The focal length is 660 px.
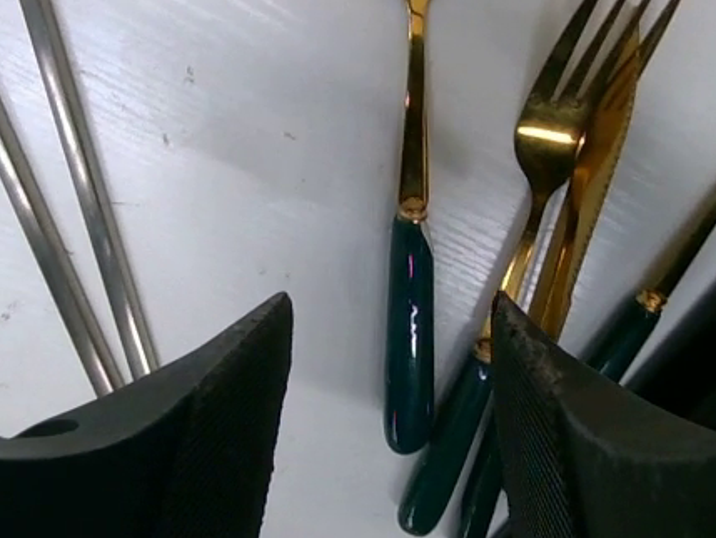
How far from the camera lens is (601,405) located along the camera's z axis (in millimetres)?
83

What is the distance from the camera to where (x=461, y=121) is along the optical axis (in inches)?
6.37

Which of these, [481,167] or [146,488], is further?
[481,167]

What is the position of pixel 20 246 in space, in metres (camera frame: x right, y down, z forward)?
(-0.091, -0.006, 0.185)

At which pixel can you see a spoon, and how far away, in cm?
[414, 157], 16.5 cm

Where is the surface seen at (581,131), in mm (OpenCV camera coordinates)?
(56, -34, 158)

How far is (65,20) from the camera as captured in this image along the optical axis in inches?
6.01

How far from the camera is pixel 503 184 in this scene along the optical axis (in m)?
0.171

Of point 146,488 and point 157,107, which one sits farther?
point 157,107

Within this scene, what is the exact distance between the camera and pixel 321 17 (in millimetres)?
150

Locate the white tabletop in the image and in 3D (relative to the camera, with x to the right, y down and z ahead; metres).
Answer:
(216, 24), at (-0.033, -0.057, 0.152)

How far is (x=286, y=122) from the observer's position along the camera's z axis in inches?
6.45

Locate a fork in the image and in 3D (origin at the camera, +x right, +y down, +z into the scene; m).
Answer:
(551, 142), at (0.049, -0.032, 0.162)

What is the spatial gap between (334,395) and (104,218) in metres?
0.086

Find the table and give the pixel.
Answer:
(216,74)

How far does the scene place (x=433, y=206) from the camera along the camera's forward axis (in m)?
0.175

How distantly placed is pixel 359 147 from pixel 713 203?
98mm

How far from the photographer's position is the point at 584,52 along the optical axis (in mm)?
150

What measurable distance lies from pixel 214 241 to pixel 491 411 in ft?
0.329

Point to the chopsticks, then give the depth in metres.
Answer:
(65, 107), 0.162 metres

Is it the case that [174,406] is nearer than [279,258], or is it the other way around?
[174,406]
